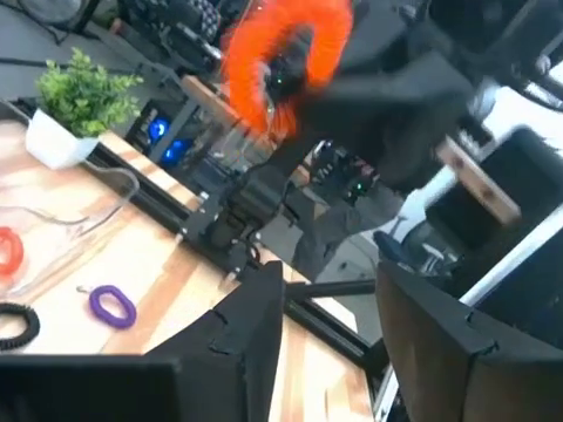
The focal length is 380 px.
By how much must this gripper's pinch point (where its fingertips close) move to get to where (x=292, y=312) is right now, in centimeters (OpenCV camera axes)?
(0.6, 16.2, 57.0)

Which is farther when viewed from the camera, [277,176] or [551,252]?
[551,252]

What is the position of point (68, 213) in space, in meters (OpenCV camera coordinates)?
(-0.285, 0.004, 0.520)

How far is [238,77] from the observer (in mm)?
137

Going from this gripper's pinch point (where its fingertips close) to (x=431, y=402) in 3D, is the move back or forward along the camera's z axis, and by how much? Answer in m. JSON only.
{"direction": "back", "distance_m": 0.037}

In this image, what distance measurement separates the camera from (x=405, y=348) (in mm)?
84

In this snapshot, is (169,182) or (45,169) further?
(169,182)

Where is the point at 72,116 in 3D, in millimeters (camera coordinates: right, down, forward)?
(-287, -130, 533)

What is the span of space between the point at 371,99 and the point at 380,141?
0.96 inches

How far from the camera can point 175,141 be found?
2144mm

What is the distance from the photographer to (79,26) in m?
4.271

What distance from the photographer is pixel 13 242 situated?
41.0cm

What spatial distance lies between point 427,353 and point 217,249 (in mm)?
601

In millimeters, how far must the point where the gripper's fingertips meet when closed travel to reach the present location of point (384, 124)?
97

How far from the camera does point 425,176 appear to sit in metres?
0.185

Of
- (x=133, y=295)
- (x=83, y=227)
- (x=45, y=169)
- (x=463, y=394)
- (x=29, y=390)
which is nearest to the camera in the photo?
(x=29, y=390)

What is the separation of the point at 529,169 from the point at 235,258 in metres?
0.543

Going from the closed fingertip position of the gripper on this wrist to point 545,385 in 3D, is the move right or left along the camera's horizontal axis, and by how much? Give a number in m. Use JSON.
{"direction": "right", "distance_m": 0.016}

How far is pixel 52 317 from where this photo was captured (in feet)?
1.254

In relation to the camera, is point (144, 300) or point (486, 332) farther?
point (144, 300)

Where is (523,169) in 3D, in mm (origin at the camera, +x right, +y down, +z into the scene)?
(111, -19, 168)

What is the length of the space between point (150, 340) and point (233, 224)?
24.9 centimetres

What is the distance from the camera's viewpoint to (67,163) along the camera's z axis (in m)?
0.590

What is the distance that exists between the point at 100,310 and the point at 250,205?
0.270m

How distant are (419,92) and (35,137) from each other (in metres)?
0.571

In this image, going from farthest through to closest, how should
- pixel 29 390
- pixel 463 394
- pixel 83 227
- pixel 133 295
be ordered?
pixel 83 227 > pixel 133 295 > pixel 463 394 > pixel 29 390

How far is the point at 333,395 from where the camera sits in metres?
0.580
